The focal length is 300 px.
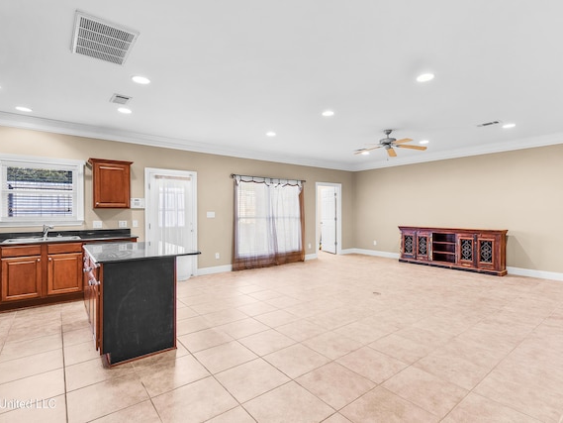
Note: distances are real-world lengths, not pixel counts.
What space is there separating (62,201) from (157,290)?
123 inches

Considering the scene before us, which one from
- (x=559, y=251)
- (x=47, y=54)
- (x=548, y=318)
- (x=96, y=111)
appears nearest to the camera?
(x=47, y=54)

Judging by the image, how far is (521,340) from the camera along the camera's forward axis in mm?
2926

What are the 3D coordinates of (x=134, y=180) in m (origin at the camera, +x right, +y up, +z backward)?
(-2.61, 0.54, -5.28)

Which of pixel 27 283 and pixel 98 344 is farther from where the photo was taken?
pixel 27 283

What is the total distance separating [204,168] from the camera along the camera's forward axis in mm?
6119

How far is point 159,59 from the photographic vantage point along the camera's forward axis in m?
2.79

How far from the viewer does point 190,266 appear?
19.1 feet

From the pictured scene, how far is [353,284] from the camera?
520 cm

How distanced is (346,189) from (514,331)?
612cm

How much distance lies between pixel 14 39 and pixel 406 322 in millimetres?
4649

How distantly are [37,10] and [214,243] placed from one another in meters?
4.61

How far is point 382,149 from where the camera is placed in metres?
6.52

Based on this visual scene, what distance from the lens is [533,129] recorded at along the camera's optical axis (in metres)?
5.03

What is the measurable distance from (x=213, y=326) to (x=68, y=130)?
3.89 metres

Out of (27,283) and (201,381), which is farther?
(27,283)

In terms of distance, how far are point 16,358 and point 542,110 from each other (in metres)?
6.77

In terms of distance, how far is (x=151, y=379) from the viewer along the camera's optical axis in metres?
2.32

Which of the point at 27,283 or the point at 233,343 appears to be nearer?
the point at 233,343

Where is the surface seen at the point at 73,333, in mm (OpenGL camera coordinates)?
(-2232, -1308, -3211)

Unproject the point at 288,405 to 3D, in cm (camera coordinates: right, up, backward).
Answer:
(5, -130, -199)

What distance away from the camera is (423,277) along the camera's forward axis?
18.5ft

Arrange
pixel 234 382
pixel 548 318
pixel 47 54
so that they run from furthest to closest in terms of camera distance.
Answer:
pixel 548 318 > pixel 47 54 > pixel 234 382
